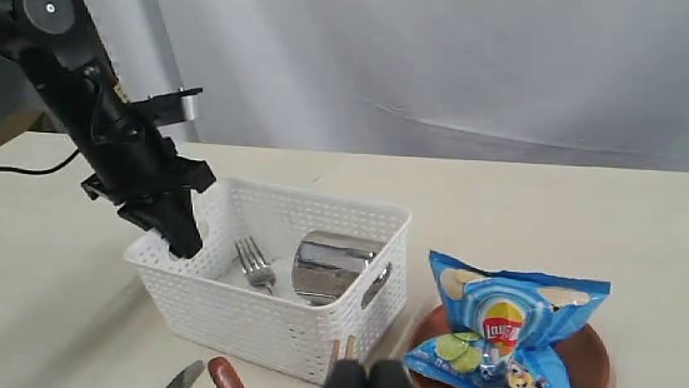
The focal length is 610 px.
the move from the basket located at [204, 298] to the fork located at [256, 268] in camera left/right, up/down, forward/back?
21 mm to the right; 19 mm up; 138 mm forward
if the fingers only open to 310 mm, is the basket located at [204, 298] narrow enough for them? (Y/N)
Y
